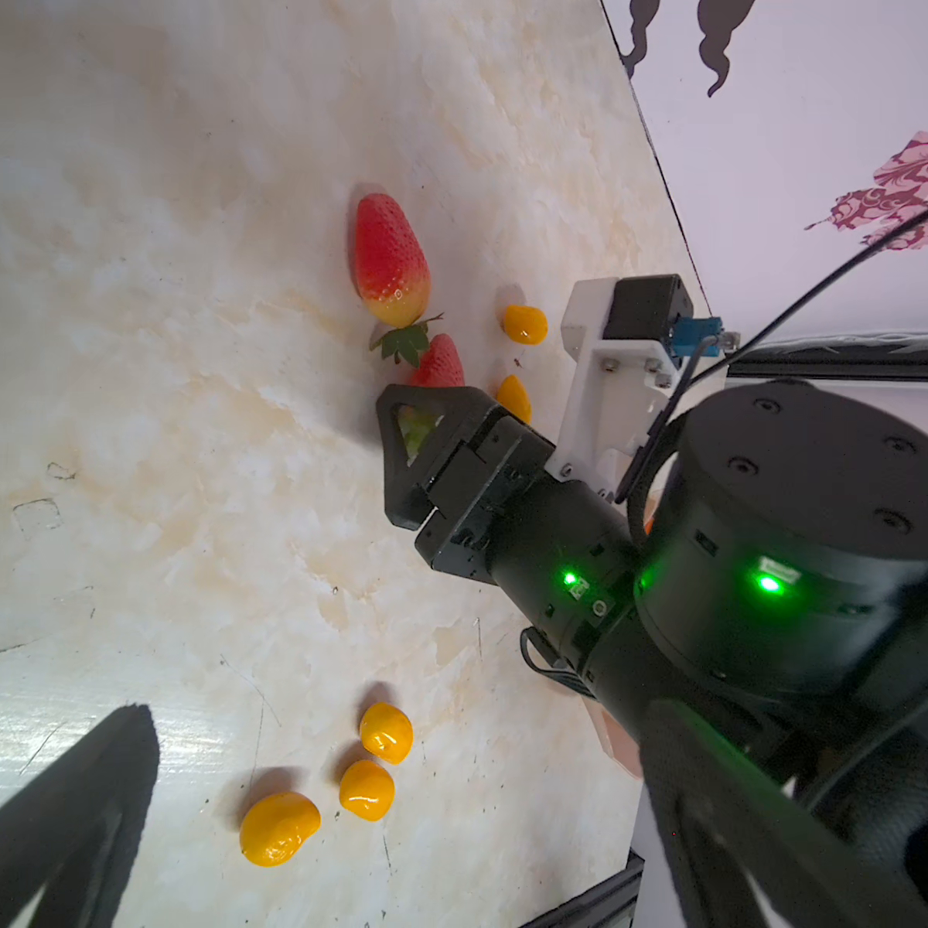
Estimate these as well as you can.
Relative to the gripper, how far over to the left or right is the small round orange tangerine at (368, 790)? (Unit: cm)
1.2 cm left
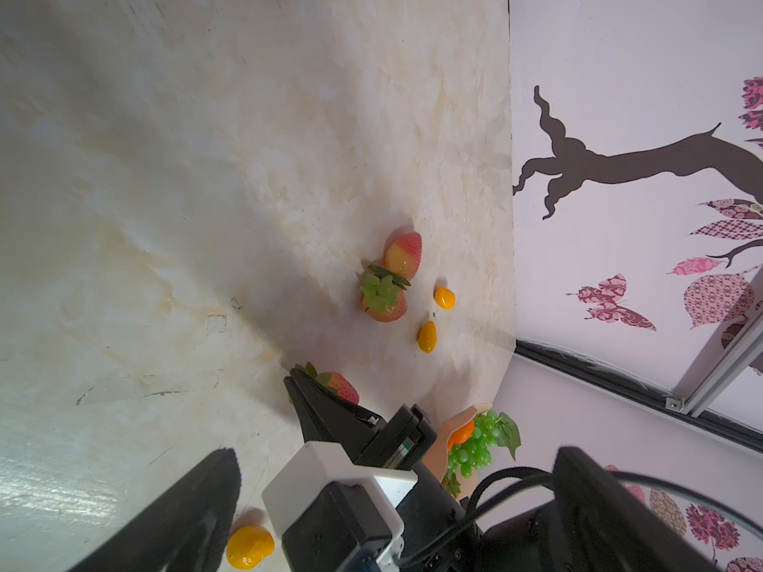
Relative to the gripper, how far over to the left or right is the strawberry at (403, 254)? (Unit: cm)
1.1 cm right
